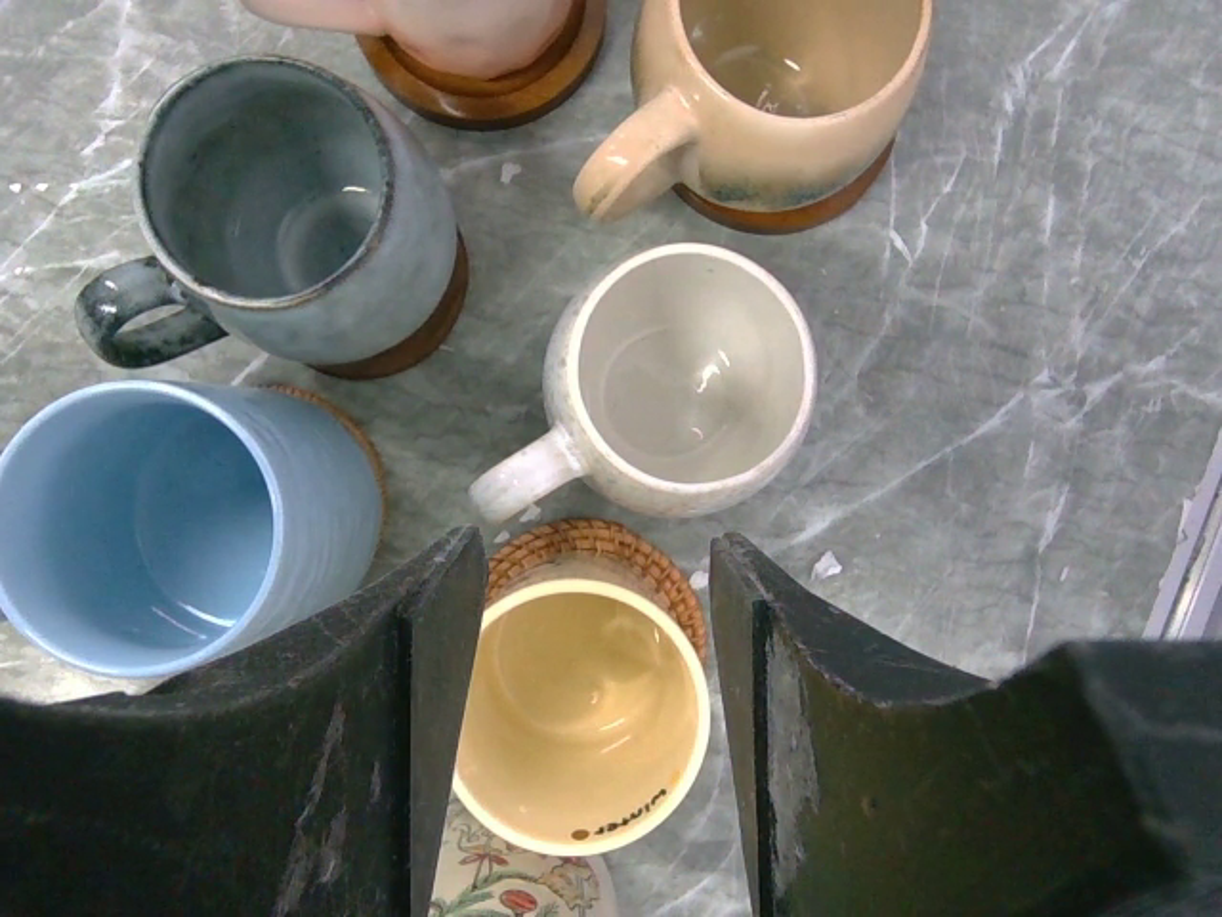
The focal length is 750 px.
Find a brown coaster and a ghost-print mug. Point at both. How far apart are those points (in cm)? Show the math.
Brown coaster: pixel (569, 535), depth ≈ 31.6 cm
Ghost-print mug: pixel (298, 224), depth ≈ 30.5 cm
Gap across the image ≈ 16.9 cm
Depth gap = 31.6 - 30.5 = 1.1 cm
Total distance = √(gap across the image² + depth gap²) = √(16.9² + 1.1²) = 16.9 cm
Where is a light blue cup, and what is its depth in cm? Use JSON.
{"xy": [184, 520], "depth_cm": 30.4}
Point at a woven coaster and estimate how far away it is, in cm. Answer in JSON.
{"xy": [350, 428], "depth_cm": 31.0}
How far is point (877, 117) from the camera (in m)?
0.240
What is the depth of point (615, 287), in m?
0.235
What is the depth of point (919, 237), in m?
0.332
